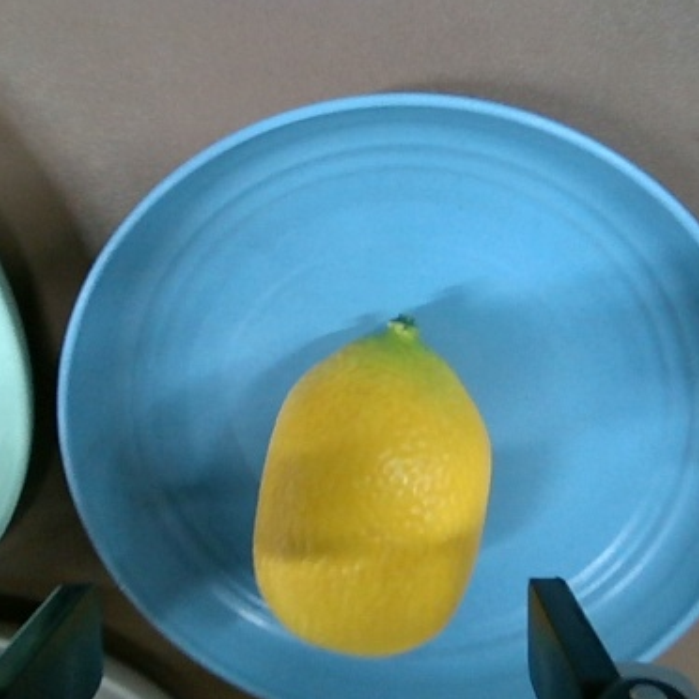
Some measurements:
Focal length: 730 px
Say which of the blue plate @ <604, 342> and the lemon @ <372, 493> is closer to the gripper's fingertips. the lemon
